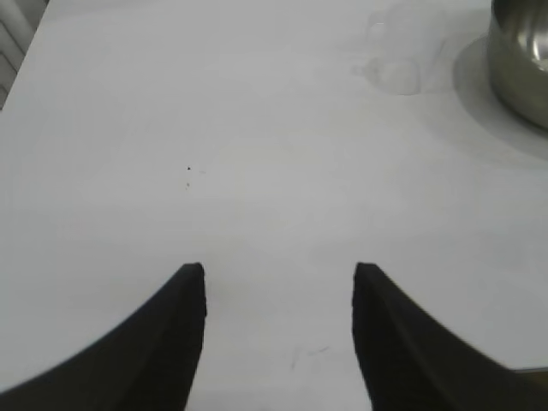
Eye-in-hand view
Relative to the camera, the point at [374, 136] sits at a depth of 46.9 cm.
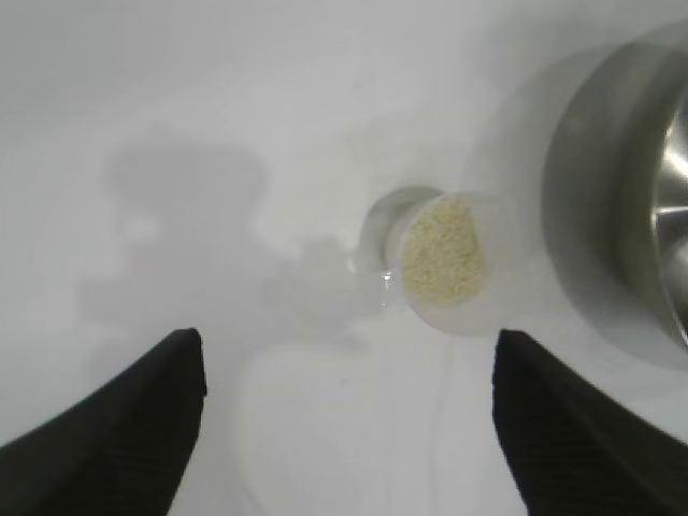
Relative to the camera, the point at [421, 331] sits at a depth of 34.5 cm.
